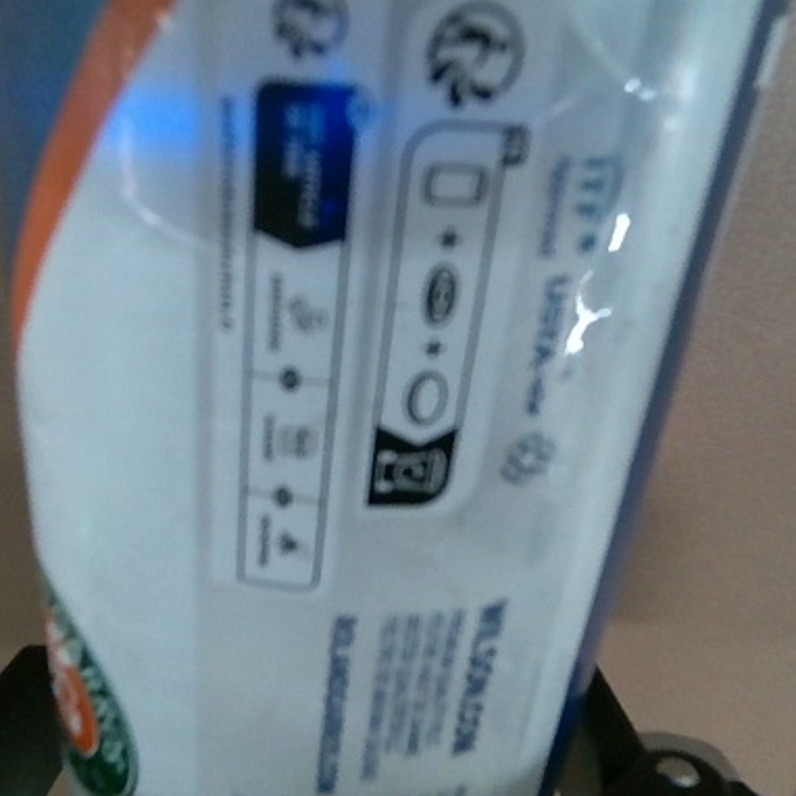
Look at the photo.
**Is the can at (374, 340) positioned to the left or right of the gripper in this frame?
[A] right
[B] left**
[A]

